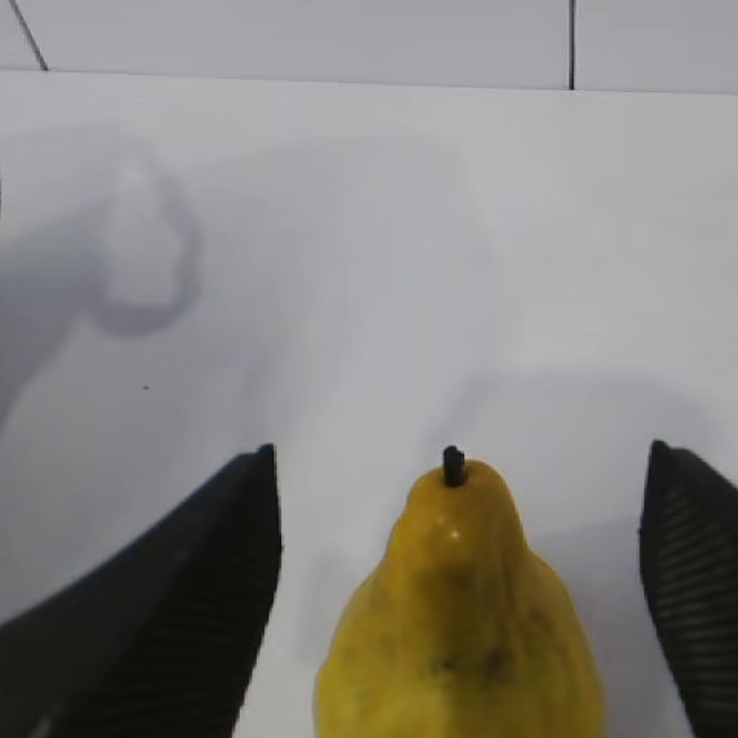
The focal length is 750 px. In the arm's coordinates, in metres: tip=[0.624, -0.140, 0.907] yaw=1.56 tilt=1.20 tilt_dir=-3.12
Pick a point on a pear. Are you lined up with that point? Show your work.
Pear: pixel (462, 631)
Going straight down, the gripper lands at: (470, 596)
Offset right in the image ≈ -0.003 m
Offset up in the image ≈ -0.004 m
Image right, in the arm's axes = (cos(yaw), sin(yaw)) = (cos(1.56), sin(1.56)) = (0.011, 1.000)
Image up, in the arm's axes = (-sin(yaw), cos(yaw)) = (-1.000, 0.011)
Move = offset right × image right + offset up × image up = -0.003 × (0.011, 1.000) + (-0.004) × (-1.000, 0.011) = (0.004, -0.003) m
Goal = tip + move = (0.624, -0.140) + (0.004, -0.003) = (0.628, -0.143) m
Distance to move = √(0.004² + (-0.003)²) = 0.005 m
Lined up (within 0.02 m)? 0.005 < 0.02, so yes
